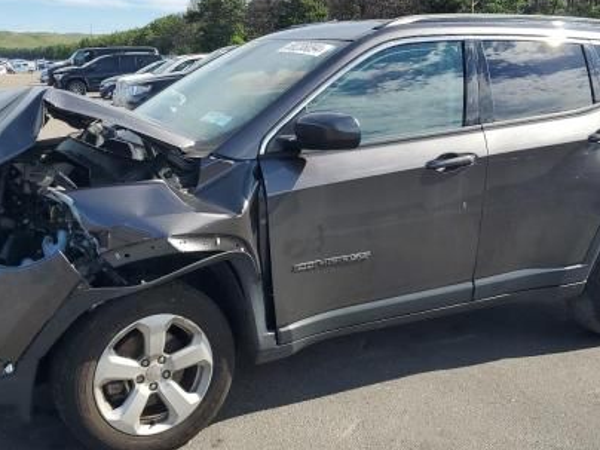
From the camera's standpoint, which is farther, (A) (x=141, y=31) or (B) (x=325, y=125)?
(A) (x=141, y=31)

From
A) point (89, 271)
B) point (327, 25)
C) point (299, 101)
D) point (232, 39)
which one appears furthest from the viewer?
point (232, 39)

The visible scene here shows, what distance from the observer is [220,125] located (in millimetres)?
3789

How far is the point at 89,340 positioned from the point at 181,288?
1.48 ft

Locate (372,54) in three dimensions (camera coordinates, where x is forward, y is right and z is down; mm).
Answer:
(3906, 353, -839)

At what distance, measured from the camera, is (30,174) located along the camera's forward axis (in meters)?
3.50

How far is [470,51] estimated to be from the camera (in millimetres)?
4154

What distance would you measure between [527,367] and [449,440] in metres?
1.04

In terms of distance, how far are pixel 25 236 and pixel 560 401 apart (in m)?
2.75

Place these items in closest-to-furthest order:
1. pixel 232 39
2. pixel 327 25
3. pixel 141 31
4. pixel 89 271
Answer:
pixel 89 271
pixel 327 25
pixel 232 39
pixel 141 31

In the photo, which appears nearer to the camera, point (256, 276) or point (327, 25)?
point (256, 276)

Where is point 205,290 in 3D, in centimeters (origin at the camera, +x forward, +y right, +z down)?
(359, -44, 30)

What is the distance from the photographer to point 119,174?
11.9ft

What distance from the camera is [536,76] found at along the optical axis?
14.3ft

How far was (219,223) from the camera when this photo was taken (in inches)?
132

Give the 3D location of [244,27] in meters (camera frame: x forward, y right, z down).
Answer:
(55.97, -3.96, -13.95)

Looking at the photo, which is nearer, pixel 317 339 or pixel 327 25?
pixel 317 339

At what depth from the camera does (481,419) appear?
381 cm

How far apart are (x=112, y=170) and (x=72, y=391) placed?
107 centimetres

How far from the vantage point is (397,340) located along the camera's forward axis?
4.80m

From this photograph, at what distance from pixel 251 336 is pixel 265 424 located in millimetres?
494

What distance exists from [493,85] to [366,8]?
175 feet

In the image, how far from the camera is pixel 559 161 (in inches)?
168
